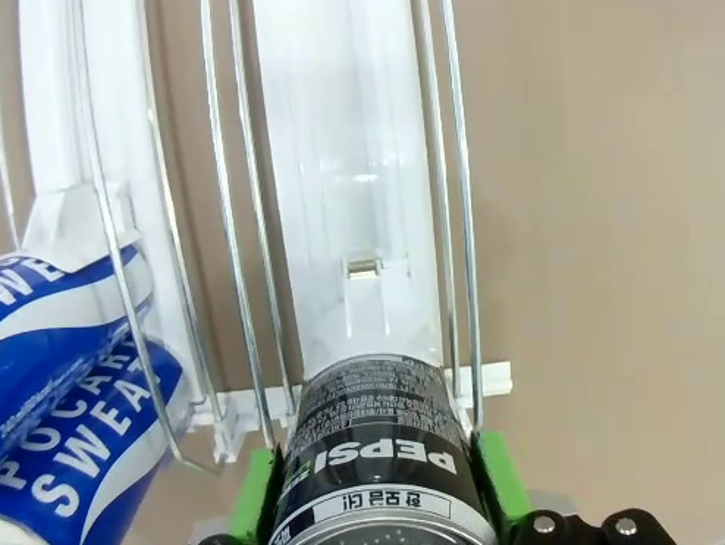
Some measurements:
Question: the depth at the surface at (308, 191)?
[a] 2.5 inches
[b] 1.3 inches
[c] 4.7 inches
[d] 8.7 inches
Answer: d

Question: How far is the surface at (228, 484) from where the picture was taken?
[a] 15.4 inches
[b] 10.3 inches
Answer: b

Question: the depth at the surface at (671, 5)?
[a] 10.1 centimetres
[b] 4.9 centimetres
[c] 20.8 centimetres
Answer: c

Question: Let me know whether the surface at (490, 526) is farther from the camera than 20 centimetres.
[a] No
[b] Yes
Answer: a

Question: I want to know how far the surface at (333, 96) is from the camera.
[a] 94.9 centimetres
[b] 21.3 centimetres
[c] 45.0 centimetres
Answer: b

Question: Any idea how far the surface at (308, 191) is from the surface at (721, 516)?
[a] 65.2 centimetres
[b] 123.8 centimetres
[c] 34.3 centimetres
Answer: c

